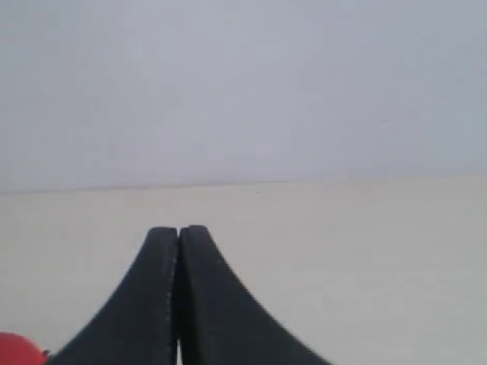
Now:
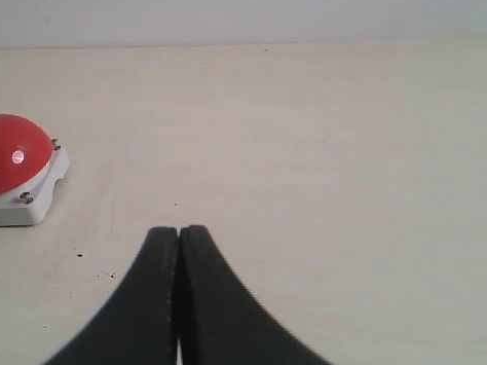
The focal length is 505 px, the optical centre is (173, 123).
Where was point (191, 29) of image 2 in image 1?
[183, 170]
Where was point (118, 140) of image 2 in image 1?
hidden
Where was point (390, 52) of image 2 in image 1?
[385, 194]
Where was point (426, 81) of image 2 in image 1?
[425, 234]
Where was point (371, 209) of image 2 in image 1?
out of view
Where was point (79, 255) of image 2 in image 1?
out of view
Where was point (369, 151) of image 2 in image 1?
[379, 337]
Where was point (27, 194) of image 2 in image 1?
out of view
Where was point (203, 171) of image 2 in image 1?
out of view
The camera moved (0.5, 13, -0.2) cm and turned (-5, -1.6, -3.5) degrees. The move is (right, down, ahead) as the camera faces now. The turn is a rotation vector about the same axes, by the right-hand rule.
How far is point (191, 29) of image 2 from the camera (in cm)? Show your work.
In image 1: (183, 170)
Lens distortion: small
With the camera's turn undone = (183, 170) rotated by (5, 1.6, 3.5) degrees = (196, 127)
Disparity in y = 127 - 29 = 98 px
Pixels from centre = 127 - 123 = 4 px
Depth = (focal length * move down - pixels from centre * move ahead) / disparity = (505 * 13 - 4 * (-0.2)) / 98 = (6565 - (-0.8)) / 98 = 6565.8 / 98 = 67.0 cm
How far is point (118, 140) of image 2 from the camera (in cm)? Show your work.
In image 1: hidden, so can't triangulate
Estimated depth ≈ 51.0 cm
